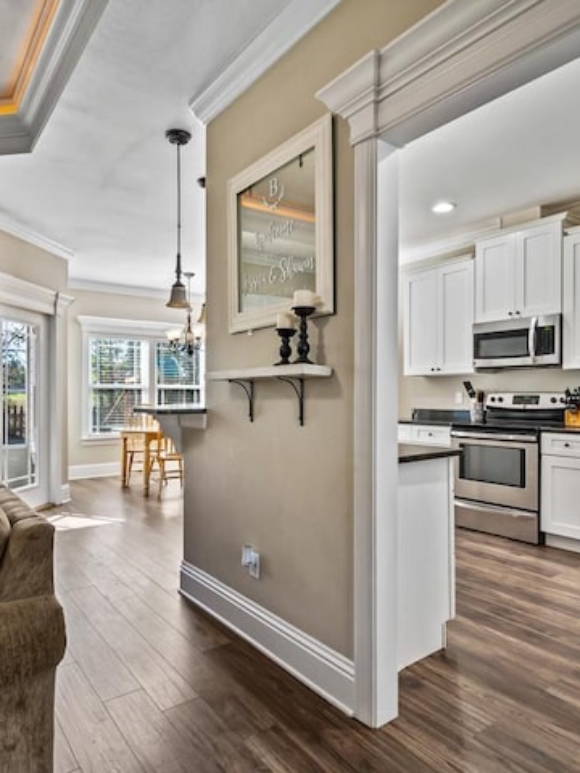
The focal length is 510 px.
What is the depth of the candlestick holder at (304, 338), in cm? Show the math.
Endpoints: (304, 306), (302, 363)
Physical size ≈ 23.0 cm
Size in pixels = √((304 - 302)² + (363 - 306)²) = 57 px
Distance from the camera = focal length · physical size / size in pixels = 510 · 23.0 / 57 = 205.8 cm
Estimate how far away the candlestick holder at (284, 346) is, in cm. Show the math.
Endpoints: (285, 328), (285, 364)
Physical size ≈ 15.5 cm
Size in pixels = 364 - 328 = 36 px
Distance from the camera = focal length · physical size / size in pixels = 510 · 15.5 / 36 = 219.6 cm
